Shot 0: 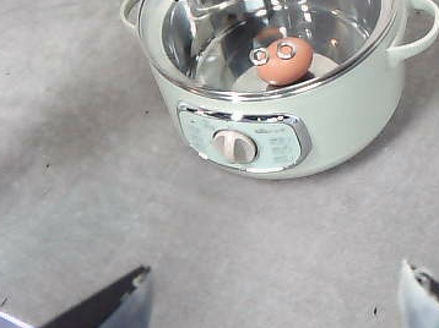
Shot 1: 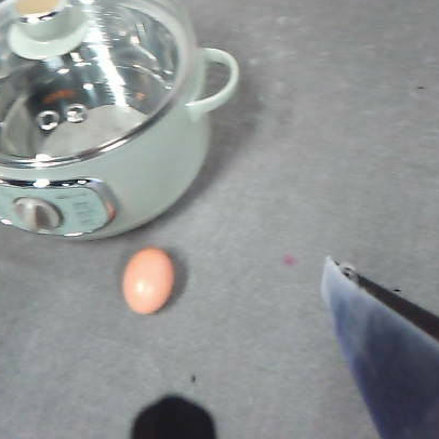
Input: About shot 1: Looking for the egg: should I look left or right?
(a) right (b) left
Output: (b)
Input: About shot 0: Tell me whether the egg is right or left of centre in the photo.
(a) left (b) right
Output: (b)
